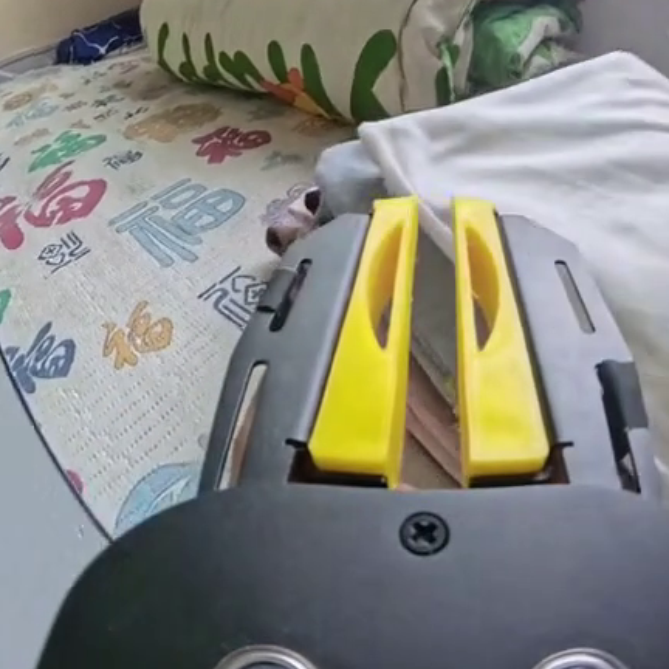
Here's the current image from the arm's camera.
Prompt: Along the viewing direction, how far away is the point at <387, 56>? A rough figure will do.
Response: around 63 centimeters

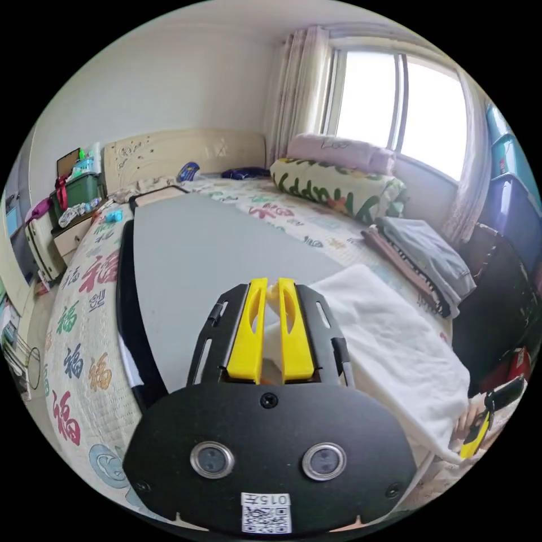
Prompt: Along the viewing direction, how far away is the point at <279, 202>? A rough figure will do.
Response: around 136 centimeters

